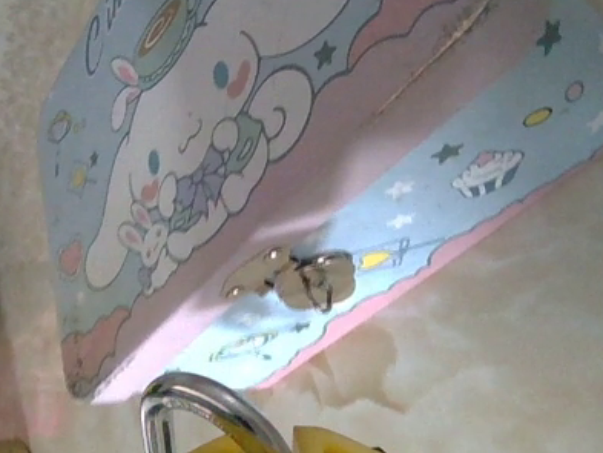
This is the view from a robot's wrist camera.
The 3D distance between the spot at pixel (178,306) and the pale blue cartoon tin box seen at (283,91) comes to 58 millimetres.
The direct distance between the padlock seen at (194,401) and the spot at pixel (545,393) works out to 109 millimetres.
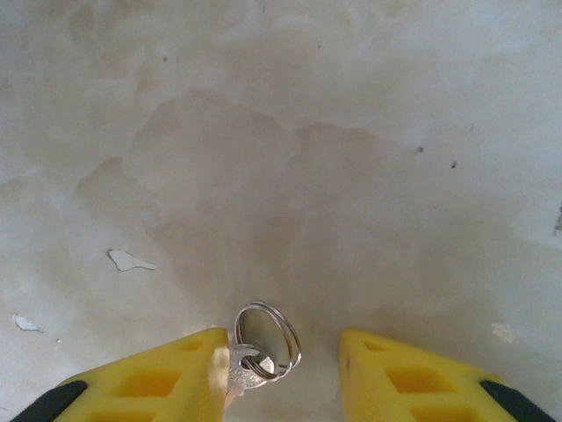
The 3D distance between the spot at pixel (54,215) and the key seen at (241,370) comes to 76 millimetres.
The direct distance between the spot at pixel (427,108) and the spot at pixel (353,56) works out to 20 millimetres.
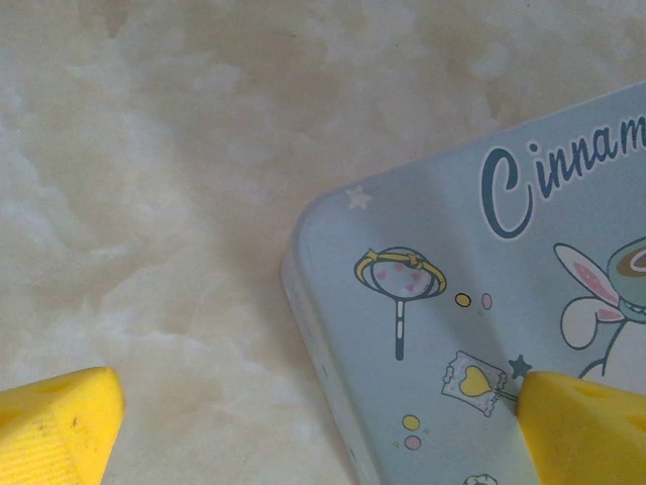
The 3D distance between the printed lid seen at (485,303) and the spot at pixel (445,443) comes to 33 millimetres.
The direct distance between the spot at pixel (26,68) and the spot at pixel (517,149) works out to 185 millimetres.
